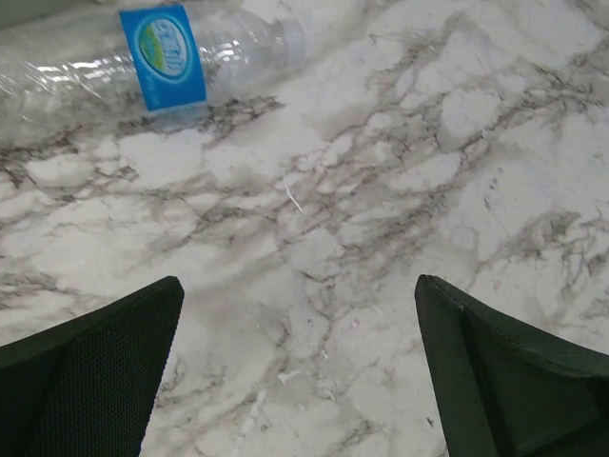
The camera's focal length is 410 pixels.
**Which one is closer to the lens, the point at (159, 166) or the point at (360, 49), in this image?**
the point at (159, 166)

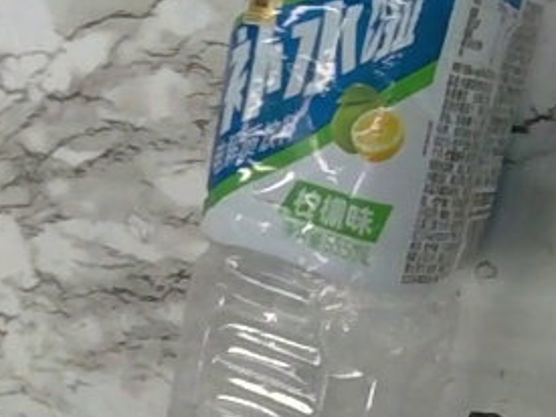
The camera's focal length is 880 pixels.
**Which one is closer to the lens, the point at (524, 171) or the point at (364, 249), in this image?**
the point at (364, 249)

